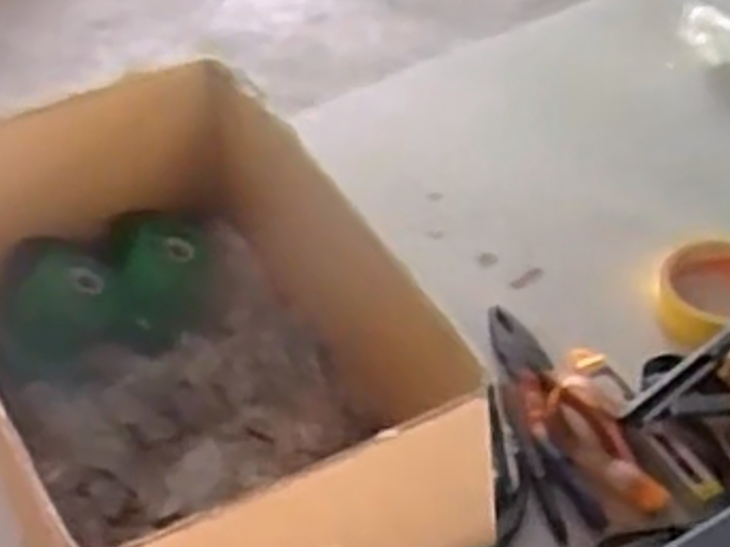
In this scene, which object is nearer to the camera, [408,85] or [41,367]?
[41,367]

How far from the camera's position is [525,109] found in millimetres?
1177

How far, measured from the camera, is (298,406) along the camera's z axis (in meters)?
0.848

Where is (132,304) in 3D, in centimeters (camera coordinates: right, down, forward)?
(-16.0, 2.1, 87.3)

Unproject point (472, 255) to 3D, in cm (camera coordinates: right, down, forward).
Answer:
(8.5, -1.4, 101.0)

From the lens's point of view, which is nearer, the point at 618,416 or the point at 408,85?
the point at 618,416

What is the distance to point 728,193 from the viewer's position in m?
1.011

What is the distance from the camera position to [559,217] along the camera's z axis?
3.355ft

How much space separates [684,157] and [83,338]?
0.513 meters

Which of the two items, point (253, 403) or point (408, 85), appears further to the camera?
point (408, 85)

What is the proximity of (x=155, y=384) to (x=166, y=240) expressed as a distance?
0.106 meters

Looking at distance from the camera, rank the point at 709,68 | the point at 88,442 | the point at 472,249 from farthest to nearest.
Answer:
the point at 709,68 > the point at 472,249 > the point at 88,442

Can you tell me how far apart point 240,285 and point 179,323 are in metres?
0.053

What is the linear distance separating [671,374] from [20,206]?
458 millimetres

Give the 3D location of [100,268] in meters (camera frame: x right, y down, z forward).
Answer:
(-0.183, -0.004, 0.876)

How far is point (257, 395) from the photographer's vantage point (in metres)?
0.859

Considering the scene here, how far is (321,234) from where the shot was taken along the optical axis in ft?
2.787

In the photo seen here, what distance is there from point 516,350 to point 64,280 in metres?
0.326

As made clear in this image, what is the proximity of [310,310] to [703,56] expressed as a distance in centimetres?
51.7

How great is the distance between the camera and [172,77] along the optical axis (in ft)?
2.762

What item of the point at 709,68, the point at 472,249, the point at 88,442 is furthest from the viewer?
the point at 709,68

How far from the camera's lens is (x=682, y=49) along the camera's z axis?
3.909ft

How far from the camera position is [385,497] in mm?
653
